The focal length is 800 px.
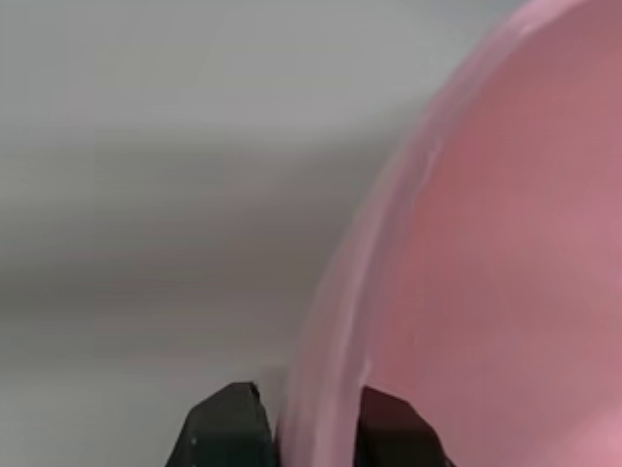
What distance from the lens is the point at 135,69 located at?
0.14m

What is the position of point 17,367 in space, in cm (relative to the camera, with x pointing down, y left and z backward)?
(1.9, 4.2, -10.7)

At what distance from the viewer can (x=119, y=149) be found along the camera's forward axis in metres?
0.13

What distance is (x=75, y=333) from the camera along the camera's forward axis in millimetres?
113

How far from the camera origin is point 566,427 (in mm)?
129

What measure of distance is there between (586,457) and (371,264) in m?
0.08

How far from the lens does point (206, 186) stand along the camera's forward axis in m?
0.14

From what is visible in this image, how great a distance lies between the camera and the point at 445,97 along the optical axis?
7.7 centimetres

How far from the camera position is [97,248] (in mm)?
121

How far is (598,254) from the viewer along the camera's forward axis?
0.420ft

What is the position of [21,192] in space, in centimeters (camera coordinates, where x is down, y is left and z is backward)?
(-0.6, 4.4, -11.8)

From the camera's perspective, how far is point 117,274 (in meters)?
0.12

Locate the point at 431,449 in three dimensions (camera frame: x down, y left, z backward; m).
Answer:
(0.020, -0.011, -0.073)
